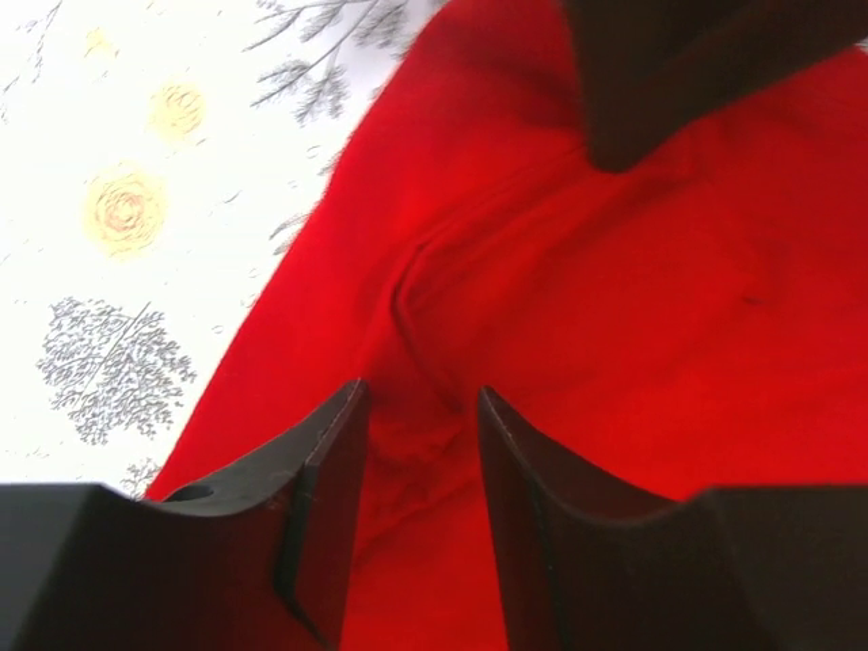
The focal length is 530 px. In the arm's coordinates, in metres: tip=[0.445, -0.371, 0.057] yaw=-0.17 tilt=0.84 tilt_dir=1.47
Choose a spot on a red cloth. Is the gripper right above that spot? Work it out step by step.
Red cloth: pixel (422, 408)
Going straight down, the gripper lands at: (426, 379)
Gap right in the picture ≈ -0.001 m
Gap up in the picture ≈ -0.010 m
Picture right, in the arm's axes = (cos(yaw), sin(yaw)) = (cos(-0.17), sin(-0.17)) = (0.986, -0.169)
Picture up, in the arm's axes = (-sin(yaw), cos(yaw)) = (0.169, 0.986)
Move = gap right × picture right + gap up × picture up = -0.001 × (0.986, -0.169) + (-0.010) × (0.169, 0.986) = (-0.003, -0.010) m
Target = tip + move = (0.445, -0.371) + (-0.003, -0.010) = (0.442, -0.381) m
Distance to move = √((-0.003)² + (-0.010)²) = 0.010 m
Lined up (within 0.02 m)? 0.010 < 0.02, so yes
